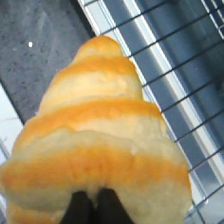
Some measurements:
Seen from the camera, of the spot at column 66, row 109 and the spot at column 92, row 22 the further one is the spot at column 92, row 22.
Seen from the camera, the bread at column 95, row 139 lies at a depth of 112 mm.
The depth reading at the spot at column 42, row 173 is 110 mm.
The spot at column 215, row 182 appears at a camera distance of 296 mm.
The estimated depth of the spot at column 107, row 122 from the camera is 118 mm.
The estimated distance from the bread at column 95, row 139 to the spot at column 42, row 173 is 20 mm.
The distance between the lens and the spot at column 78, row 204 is 101 mm.
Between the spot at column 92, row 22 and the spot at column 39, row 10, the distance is 59 mm.
